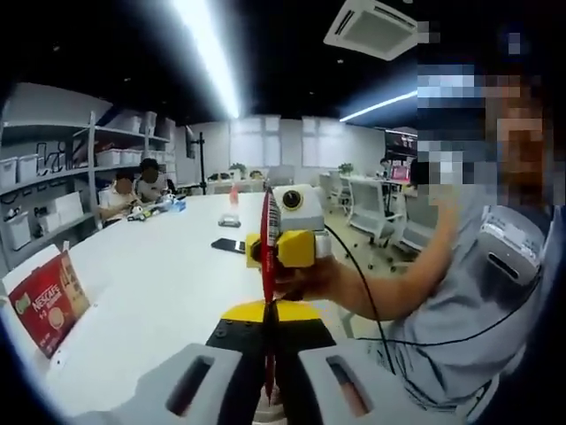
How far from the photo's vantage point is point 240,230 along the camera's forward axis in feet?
2.771

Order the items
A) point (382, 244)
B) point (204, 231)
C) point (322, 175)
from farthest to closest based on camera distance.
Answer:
point (322, 175) > point (382, 244) > point (204, 231)

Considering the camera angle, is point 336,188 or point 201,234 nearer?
point 201,234

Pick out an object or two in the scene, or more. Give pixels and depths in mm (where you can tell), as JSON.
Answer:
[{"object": "thin red coffee pouch", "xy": [267, 213]}, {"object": "white table", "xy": [149, 291], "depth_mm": 383}, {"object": "red Nescafe box", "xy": [45, 300]}, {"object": "dark phone", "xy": [227, 244], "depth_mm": 687}]

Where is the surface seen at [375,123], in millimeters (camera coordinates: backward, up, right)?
(-4896, 2929, 3187)

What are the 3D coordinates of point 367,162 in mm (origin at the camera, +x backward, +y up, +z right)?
(-5158, 1609, 2819)

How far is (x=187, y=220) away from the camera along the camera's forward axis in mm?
1014

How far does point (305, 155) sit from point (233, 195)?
13.603 ft

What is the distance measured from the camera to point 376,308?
0.912 ft

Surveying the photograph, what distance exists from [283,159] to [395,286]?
509.9 centimetres

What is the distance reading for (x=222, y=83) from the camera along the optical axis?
2577 mm

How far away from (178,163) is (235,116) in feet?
6.909

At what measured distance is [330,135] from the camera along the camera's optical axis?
16.445 ft

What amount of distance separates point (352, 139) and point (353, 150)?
0.365 m

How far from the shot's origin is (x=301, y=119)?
4.887 m

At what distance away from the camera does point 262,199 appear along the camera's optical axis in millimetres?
1519

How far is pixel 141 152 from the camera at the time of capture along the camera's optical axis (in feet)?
8.693

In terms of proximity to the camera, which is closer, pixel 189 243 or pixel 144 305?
pixel 144 305
